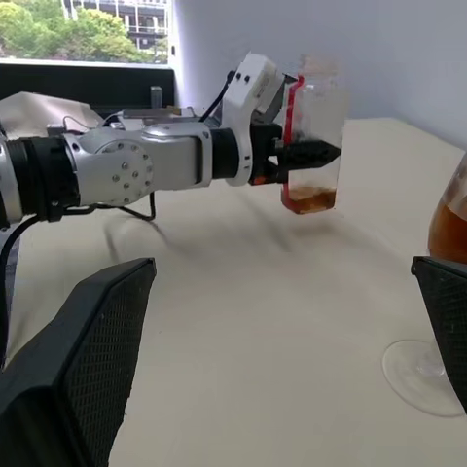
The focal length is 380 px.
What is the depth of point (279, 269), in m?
0.385
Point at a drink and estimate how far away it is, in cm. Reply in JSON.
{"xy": [304, 199], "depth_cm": 41.5}
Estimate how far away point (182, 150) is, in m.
0.332
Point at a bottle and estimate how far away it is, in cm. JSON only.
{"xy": [316, 106], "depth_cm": 36.4}
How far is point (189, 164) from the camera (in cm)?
34.1
